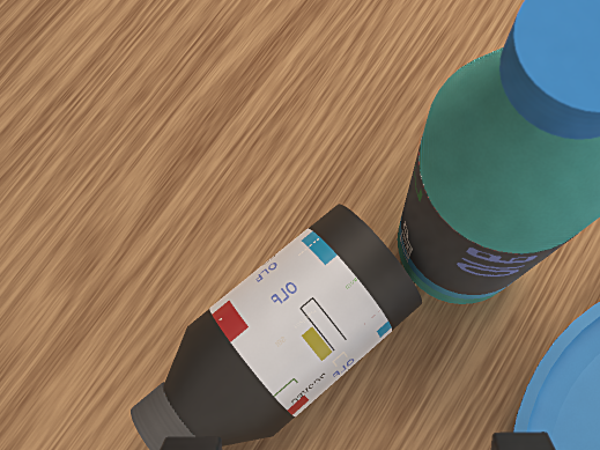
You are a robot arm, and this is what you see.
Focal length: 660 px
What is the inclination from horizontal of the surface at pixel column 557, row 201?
68 deg

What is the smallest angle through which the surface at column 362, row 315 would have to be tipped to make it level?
38 deg

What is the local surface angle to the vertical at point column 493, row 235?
1 deg

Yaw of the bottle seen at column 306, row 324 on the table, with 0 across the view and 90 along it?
39 deg

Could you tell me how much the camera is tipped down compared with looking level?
75 deg

